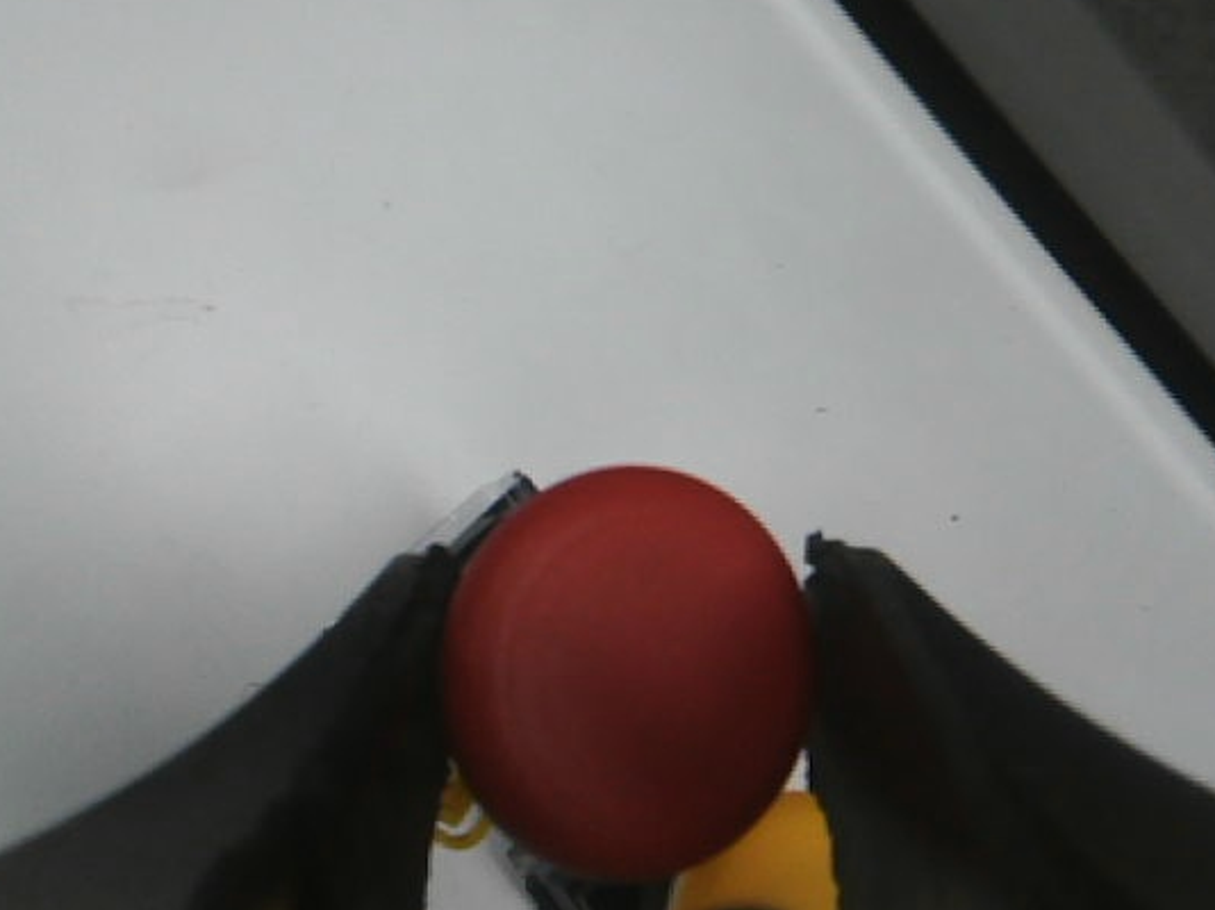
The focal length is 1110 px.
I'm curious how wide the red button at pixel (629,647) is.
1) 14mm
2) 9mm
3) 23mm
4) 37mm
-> 4) 37mm
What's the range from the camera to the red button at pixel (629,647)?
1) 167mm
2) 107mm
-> 2) 107mm
